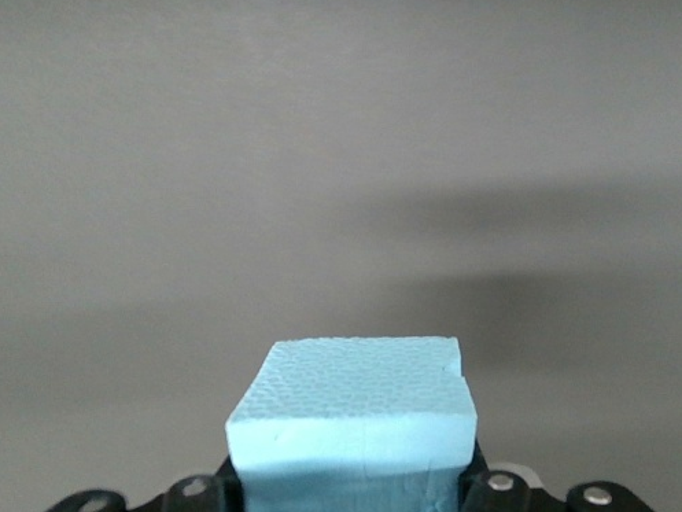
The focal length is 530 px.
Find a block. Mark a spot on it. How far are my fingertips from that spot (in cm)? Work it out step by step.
Where the fingertips would meet: at (363, 461), depth: about 16.4 cm
Block: at (351, 431), depth: about 11.8 cm
Forward = object depth - fingertip depth = 11.8 - 16.4 = -4.6 cm
Right of the fingertips: about 0.0 cm
Down from the fingertips: about -2.4 cm
Straight-line distance = sqrt(forward^2 + right^2 + down^2) = sqrt((-4.6)^2 + 0.0^2 + (-2.4)^2) = 5.2 cm
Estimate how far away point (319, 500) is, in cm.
11.9
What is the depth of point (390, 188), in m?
0.355
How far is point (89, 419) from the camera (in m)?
0.400
